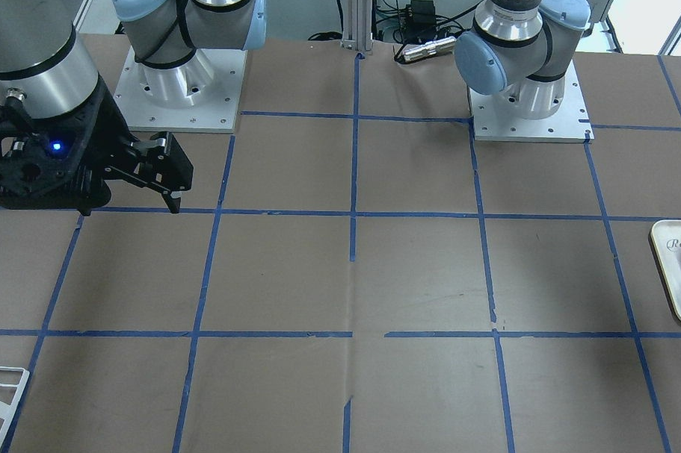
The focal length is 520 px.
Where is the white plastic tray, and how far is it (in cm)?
(670, 238), 97.6 cm
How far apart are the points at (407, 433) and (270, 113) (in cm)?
70.1
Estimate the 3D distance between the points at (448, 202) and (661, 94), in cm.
58.5
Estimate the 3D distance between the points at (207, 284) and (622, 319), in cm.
70.9
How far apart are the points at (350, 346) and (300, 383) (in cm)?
9.8
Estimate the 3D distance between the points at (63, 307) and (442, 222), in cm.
66.0
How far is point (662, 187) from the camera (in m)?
1.03
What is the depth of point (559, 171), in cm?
104.4
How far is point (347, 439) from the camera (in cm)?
77.0
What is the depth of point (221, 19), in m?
0.90
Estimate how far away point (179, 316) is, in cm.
85.7
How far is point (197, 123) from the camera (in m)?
1.05
